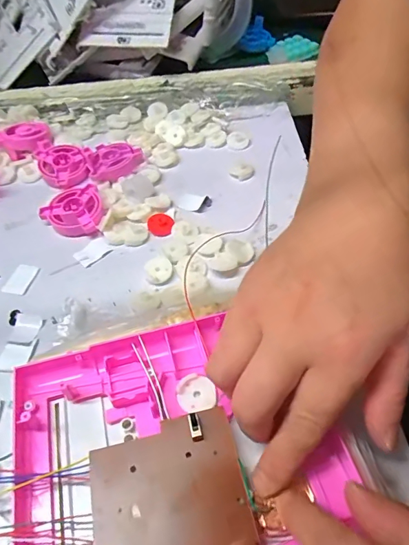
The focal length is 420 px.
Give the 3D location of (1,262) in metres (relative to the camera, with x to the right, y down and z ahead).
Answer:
(-0.173, -0.008, 0.354)

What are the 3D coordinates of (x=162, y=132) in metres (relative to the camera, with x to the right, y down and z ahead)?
(-0.045, -0.149, 0.444)

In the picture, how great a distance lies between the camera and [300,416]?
0.627 ft

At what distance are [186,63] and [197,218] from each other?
248 millimetres

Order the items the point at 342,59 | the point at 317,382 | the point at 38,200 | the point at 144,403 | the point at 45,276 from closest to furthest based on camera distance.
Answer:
the point at 317,382, the point at 144,403, the point at 342,59, the point at 45,276, the point at 38,200

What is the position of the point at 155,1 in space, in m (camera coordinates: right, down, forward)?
(-0.055, -0.305, 0.469)

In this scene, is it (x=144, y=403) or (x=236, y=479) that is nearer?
(x=236, y=479)

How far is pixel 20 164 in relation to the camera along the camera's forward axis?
0.422 metres

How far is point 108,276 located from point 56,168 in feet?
0.473

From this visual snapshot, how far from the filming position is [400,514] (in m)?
0.168

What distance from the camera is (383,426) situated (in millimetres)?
194

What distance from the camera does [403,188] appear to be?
208 mm

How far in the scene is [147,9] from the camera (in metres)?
0.468

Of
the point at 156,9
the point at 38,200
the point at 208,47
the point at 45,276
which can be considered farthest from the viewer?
the point at 208,47

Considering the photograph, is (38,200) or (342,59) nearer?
(342,59)

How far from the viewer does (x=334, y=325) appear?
0.177 m

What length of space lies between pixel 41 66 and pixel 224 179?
1.007ft

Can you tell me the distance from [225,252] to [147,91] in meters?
0.258

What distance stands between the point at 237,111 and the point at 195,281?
243 mm

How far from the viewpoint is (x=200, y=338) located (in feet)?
0.852

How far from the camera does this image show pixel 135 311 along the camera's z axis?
0.309m

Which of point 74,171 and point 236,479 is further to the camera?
point 74,171

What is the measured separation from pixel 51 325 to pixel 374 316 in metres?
0.231
